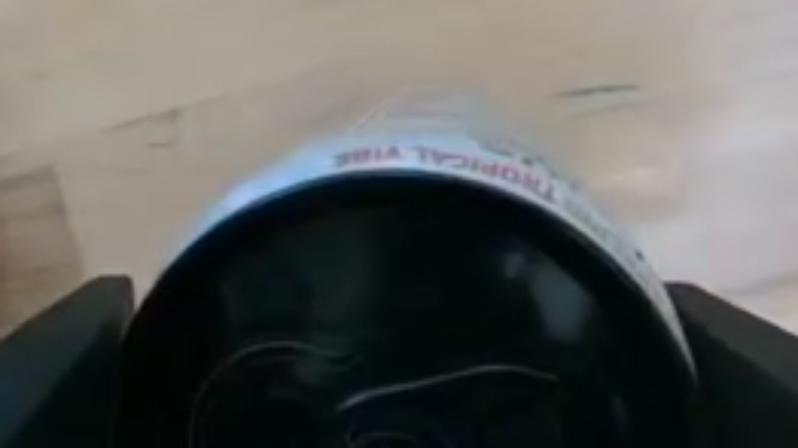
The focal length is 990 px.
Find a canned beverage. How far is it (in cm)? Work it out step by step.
Location: (403, 403)
Edge pixels: (123, 391), (692, 391)
Apparent size = 692 - 123 = 569 px
True size: about 5.1 cm
Distance = focal length * true size / apparent size = 990 * 5.1 / 569 = 8.9 cm
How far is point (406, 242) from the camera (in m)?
0.09
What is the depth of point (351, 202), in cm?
8.6
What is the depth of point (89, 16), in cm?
24.5
